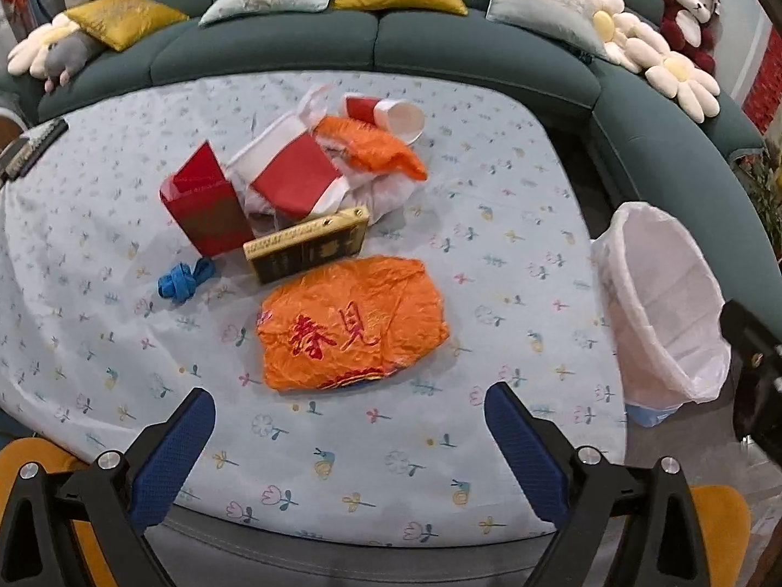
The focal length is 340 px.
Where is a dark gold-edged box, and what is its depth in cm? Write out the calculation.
Location: (308, 252)
Endpoints: (249, 264), (368, 225)
Span in the image = √((368 - 249)² + (264 - 225)²) = 125 px
Physical span ≈ 9.3 cm
Distance = focal length · physical span / span in the image = 340 · 9.3 / 125 = 25.3 cm
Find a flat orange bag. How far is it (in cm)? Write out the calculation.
Location: (352, 331)
Endpoints: (258, 339), (443, 304)
Span in the image = √((443 - 258)² + (339 - 304)²) = 188 px
Physical span ≈ 13.2 cm
Distance = focal length · physical span / span in the image = 340 · 13.2 / 188 = 23.9 cm
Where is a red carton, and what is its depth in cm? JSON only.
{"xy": [205, 208], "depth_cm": 23.2}
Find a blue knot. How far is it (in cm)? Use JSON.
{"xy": [183, 279], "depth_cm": 24.9}
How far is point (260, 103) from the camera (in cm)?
42.0
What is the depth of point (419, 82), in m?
0.45
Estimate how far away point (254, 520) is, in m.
0.18
